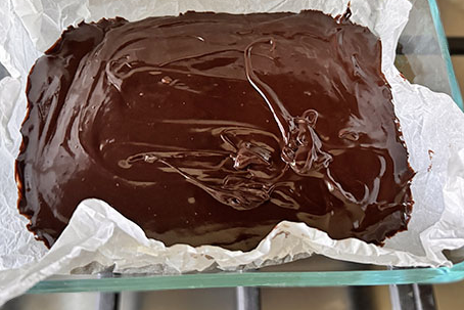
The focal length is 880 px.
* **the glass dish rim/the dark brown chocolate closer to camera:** the glass dish rim
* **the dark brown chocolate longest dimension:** 19.1 centimetres
